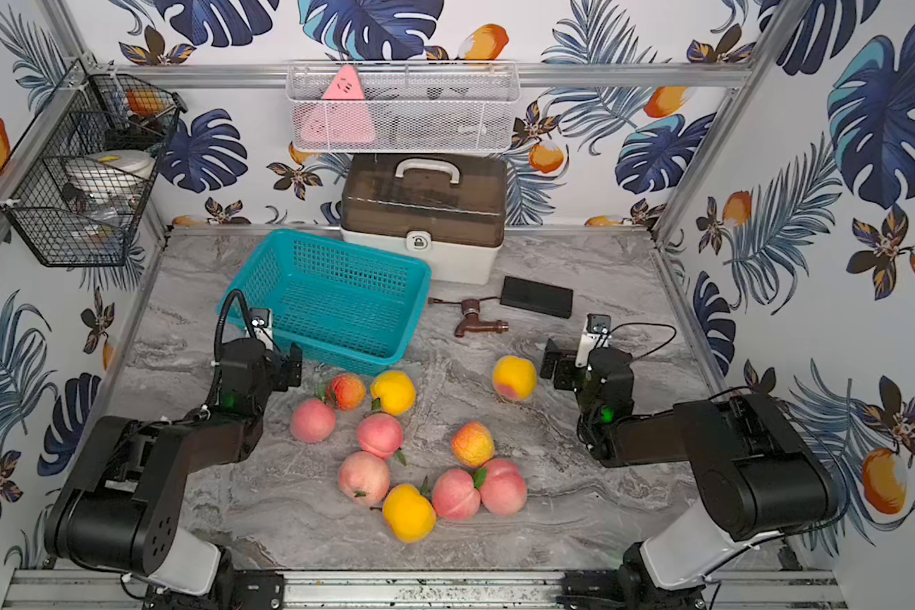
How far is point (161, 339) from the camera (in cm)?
105.2
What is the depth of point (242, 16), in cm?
89.1
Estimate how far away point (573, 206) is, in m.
1.246
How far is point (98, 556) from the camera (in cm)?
44.5
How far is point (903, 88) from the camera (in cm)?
68.2
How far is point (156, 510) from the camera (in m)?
0.456
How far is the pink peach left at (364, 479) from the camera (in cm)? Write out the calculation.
Opposite edges: (364, 451), (364, 507)
True size ≈ 8.6 cm
Apparent size = 507 - 451 = 56 px
Focal length ≈ 530 px
Distance = focal length × true size / apparent size = 530 × 8.6 / 56 = 81.4 cm
